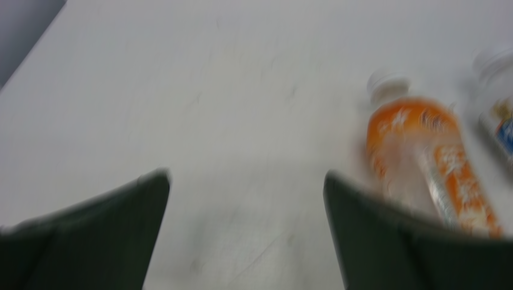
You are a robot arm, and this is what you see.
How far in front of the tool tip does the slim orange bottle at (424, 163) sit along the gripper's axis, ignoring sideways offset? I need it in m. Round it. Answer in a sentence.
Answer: Along the gripper's pointing direction, the slim orange bottle at (424, 163) lies ahead of the fingertips by 0.02 metres.
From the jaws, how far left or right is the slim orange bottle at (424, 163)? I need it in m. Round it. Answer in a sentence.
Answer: Compared with the fingertips, the slim orange bottle at (424, 163) sits off to the side by 0.12 metres right.
